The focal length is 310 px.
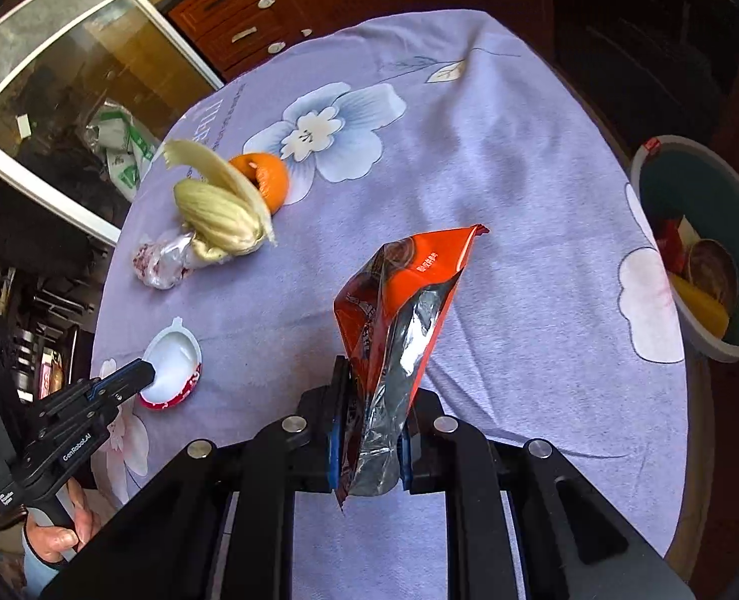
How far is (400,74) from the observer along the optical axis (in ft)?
0.777

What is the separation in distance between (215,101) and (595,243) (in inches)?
21.38

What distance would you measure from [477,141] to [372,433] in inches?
7.47

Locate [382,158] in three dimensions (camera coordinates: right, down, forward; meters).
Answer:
(0.009, -0.102, 0.206)

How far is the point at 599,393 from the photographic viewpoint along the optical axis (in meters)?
0.114

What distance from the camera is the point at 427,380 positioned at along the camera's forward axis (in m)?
0.149

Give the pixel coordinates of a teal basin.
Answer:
(645,177)

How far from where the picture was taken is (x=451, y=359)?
5.75 inches

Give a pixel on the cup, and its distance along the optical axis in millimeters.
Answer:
(174, 360), 193 millimeters

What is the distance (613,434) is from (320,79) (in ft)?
1.325

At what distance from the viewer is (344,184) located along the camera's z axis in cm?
21.1

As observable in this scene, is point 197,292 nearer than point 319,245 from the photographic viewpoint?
No

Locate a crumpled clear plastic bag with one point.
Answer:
[159,262]

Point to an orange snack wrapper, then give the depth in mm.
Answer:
(398, 307), 77 mm

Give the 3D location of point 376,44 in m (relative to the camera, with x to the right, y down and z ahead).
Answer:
(0.009, -0.303, 0.276)

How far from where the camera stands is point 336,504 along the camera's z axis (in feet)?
0.467

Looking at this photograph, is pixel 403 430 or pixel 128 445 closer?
pixel 403 430

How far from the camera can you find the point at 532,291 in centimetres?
14.2

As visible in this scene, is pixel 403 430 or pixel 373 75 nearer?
pixel 403 430

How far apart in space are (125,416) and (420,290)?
333mm

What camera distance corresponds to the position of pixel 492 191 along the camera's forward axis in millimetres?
167
